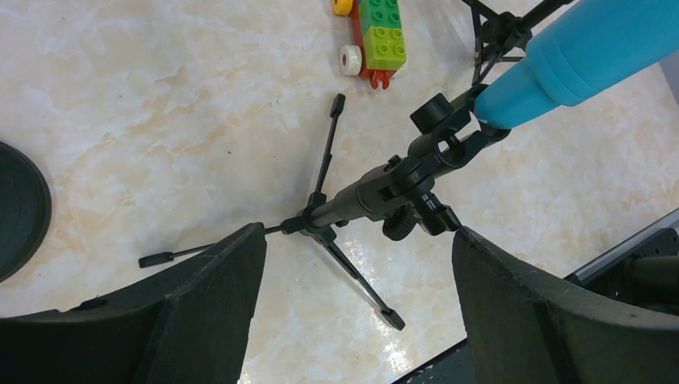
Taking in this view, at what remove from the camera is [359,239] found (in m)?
0.343

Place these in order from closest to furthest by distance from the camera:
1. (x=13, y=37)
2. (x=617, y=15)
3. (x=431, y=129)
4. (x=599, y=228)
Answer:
1. (x=617, y=15)
2. (x=431, y=129)
3. (x=13, y=37)
4. (x=599, y=228)

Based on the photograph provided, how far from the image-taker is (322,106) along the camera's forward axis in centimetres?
35.6

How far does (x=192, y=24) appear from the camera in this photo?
1.087 feet

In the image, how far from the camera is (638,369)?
50mm

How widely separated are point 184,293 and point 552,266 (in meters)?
0.422

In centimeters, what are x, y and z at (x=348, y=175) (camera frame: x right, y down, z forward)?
(0.8, -1.6, 35.2)

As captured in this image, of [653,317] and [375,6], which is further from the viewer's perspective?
[375,6]

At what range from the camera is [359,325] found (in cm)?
33.0

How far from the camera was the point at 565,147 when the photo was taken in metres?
0.446

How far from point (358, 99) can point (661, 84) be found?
1.584 ft

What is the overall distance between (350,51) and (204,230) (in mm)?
199

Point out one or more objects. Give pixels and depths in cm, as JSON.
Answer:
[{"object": "round black disc", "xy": [0, 204], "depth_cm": 25.5}, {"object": "multicoloured block toy", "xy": [376, 22], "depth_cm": 33.4}]

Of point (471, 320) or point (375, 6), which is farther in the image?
point (375, 6)

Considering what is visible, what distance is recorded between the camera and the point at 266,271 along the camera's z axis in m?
0.314

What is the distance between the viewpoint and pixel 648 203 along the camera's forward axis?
1.559ft

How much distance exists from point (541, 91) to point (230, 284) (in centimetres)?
13.1

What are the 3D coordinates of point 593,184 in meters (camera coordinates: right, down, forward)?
(0.308, -0.010, 0.450)
